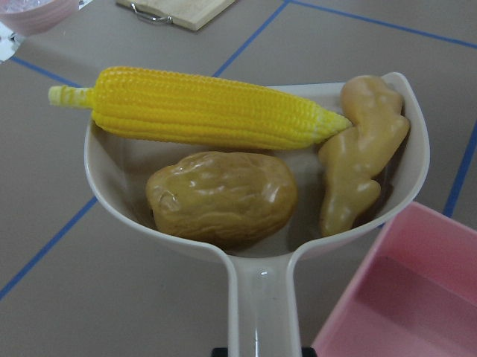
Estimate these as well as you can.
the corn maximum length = 18.9 cm.
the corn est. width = 4.3 cm.
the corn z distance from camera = 20.3 cm.
